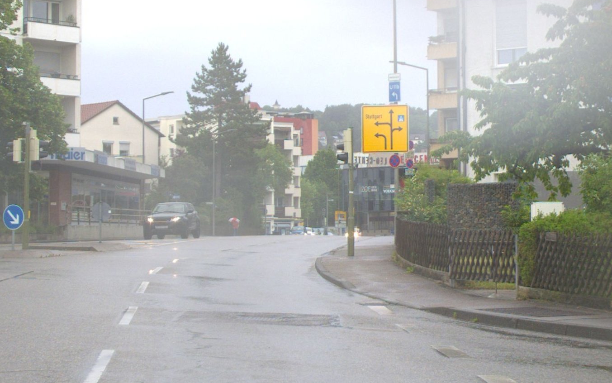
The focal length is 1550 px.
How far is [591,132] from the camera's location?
30.4 meters

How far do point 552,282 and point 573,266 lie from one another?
640 millimetres

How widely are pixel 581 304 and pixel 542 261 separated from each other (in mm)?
1252

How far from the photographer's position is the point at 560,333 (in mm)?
18194

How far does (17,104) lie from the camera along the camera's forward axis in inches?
2423

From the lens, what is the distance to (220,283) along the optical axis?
2612 cm

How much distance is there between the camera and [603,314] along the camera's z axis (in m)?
19.3

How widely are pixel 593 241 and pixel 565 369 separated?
6.81 metres

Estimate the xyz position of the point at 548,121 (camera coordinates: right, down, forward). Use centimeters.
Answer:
(434, -124, 2774)

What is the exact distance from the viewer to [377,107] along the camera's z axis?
48826 mm

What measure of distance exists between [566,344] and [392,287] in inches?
329

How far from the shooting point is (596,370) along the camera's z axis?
46.7 feet

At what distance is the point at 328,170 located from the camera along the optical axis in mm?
48669

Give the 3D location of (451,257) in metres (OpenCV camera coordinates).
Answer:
(2.48, 1.12, 26.42)

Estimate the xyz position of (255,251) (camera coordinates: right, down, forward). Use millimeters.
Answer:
(-1578, 1855, 48671)

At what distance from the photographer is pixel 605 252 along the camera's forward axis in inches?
819

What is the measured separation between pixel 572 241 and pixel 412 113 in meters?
27.6
